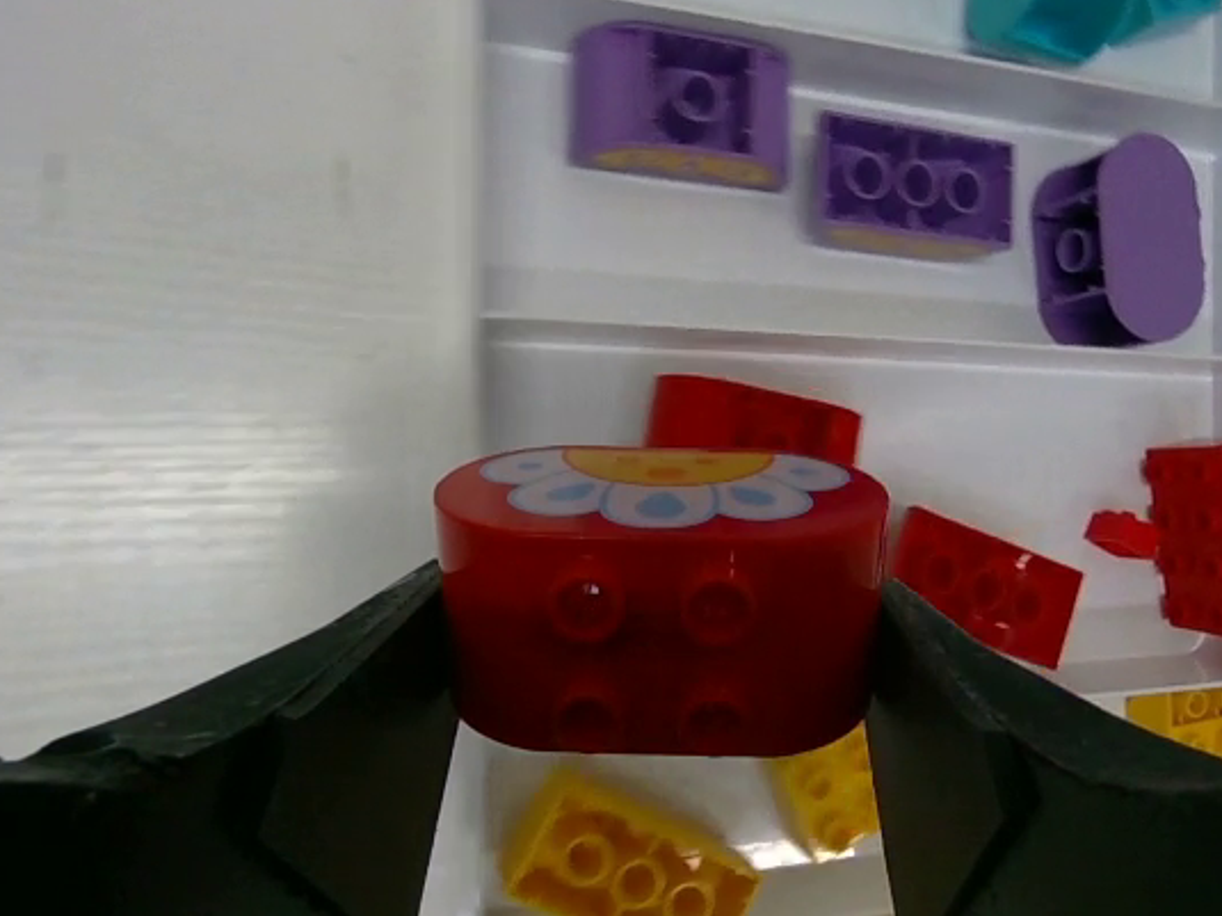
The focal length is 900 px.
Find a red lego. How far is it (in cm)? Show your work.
Position in the image: (649, 601)
Edges: (446, 597), (878, 606)
Span in pixels = √((878 - 446)² + (606 - 597)²) = 432 px
Actual span ≈ 5.8 cm
Depth = focal length × actual span / span in pixels = 900 × 5.8 / 432 = 12.1 cm
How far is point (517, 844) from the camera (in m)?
0.229
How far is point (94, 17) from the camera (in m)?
0.210
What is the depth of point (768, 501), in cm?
12.4
